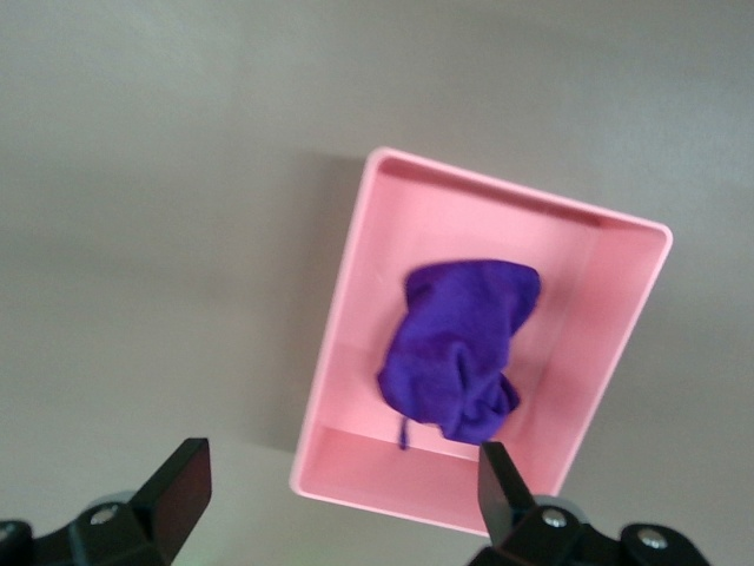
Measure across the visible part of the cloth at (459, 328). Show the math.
Actual size ≈ 17.4 cm
Edges: (439, 429), (473, 259)
Size in pixels = sqrt((473 - 439)^2 + (429 - 259)^2) = 173 px
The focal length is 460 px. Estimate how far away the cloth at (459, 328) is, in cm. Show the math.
Depth = focal length * actual size / size in pixels = 460 * 17.4 / 173 = 46.3 cm
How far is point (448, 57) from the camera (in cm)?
40.4
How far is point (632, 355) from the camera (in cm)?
48.5
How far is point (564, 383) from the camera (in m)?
0.451
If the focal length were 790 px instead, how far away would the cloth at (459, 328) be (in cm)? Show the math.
Depth = focal length * actual size / size in pixels = 790 * 17.4 / 173 = 79.5 cm
